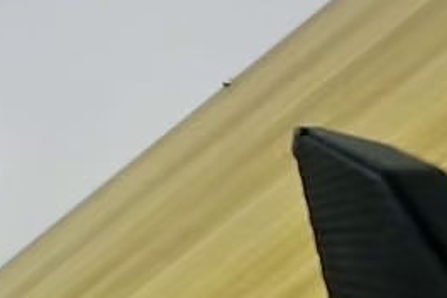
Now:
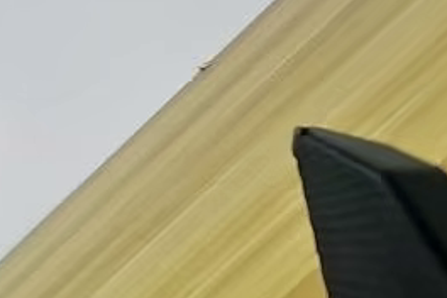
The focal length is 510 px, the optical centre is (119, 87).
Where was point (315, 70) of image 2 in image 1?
[358, 95]
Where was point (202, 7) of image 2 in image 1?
[230, 22]
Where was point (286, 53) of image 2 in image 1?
[323, 75]
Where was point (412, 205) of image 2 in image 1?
on the gripper
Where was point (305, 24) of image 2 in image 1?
[342, 47]
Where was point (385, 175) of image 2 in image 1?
on the gripper
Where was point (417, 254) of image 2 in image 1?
on the gripper
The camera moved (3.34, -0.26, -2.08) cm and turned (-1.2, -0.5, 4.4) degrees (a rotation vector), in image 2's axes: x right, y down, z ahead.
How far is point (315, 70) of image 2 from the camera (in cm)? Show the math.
In image 1: (358, 95)
Lens distortion: small
Corrected for the turn = (358, 95) rotated by (1.2, 0.5, -4.4) degrees = (363, 66)
Disparity in x = 363 - 315 = 48 px
Pixels from centre = 363 - 119 = 244 px
Depth = (focal length * move right - pixels from centre * move ahead) / disparity = (510 * 3.34 - 244 * (-2.08)) / 48 = (1703.4 - (-507.52)) / 48 = 2210.92 / 48 = 46.1 cm
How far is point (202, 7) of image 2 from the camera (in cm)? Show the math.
In image 1: (230, 22)
Lens distortion: small
Corrected for the turn = (230, 22) rotated by (1.2, 0.5, -4.4) degrees = (229, 2)
Disparity in x = 229 - 202 = 27 px
Pixels from centre = 229 - 119 = 110 px
Depth = (focal length * move right - pixels from centre * move ahead) / disparity = (510 * 3.34 - 110 * (-2.08)) / 27 = (1703.4 - (-228.8)) / 27 = 1932.2 / 27 = 71.6 cm
